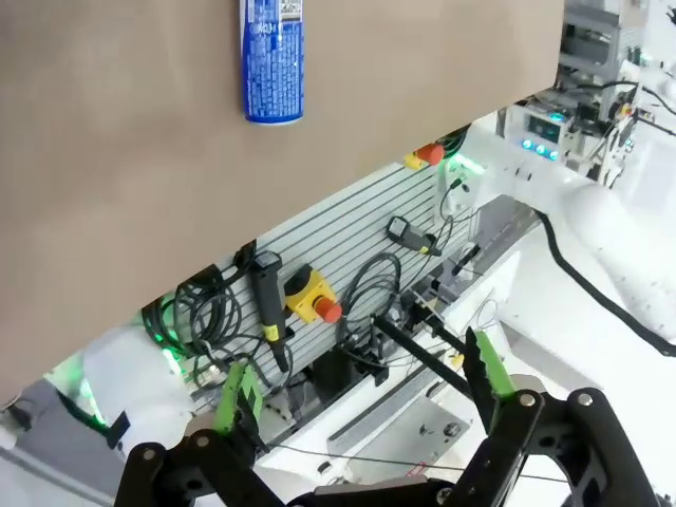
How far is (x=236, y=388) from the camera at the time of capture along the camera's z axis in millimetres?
120

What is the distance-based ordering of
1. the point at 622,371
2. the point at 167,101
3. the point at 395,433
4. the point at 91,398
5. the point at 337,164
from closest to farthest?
the point at 167,101 < the point at 337,164 < the point at 91,398 < the point at 395,433 < the point at 622,371

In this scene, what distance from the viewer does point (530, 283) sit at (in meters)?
3.141

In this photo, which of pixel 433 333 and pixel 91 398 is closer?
pixel 91 398

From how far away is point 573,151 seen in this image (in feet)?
7.927

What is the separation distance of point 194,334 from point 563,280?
10.661 ft

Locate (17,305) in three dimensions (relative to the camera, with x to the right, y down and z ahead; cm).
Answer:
(-28.8, 4.1, 25.5)

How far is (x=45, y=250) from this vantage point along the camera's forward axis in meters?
0.257

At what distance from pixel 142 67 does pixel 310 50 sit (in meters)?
0.160

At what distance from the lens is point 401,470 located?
1.004m

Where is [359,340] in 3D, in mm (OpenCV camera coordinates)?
(53, 205, 958)

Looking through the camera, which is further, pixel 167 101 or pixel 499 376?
pixel 167 101

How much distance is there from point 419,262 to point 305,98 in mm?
676

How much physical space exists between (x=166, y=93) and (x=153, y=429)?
1.173 feet

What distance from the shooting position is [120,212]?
0.292 meters

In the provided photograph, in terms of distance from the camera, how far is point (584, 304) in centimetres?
269.8

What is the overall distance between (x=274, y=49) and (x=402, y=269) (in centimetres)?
72.4

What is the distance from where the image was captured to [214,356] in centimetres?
59.4

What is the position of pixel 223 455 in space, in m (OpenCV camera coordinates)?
(-0.030, 0.050, 0.087)

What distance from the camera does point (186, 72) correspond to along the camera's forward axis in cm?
26.7

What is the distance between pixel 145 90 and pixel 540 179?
0.700 m

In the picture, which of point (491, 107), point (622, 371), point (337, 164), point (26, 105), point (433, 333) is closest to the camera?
point (26, 105)

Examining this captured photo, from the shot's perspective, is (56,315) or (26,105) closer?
(26,105)
